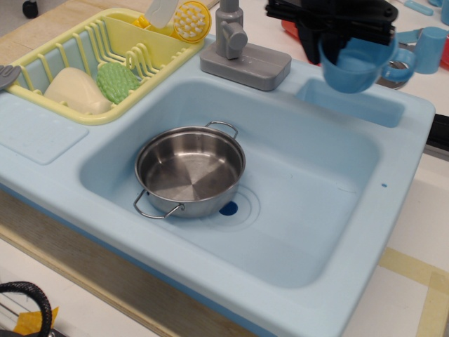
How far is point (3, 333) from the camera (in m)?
0.26
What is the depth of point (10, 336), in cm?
25.7
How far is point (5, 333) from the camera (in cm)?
25.9
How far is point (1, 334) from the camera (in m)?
0.26
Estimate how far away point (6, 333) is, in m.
0.26
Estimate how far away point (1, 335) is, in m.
0.26
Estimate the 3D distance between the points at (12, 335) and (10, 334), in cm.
0.1
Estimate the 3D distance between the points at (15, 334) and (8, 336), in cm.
0.4
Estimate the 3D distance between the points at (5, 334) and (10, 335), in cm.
0.3
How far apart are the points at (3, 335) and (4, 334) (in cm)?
0.1
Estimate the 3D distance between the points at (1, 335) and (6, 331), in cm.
0.4
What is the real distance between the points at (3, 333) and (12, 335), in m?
0.007
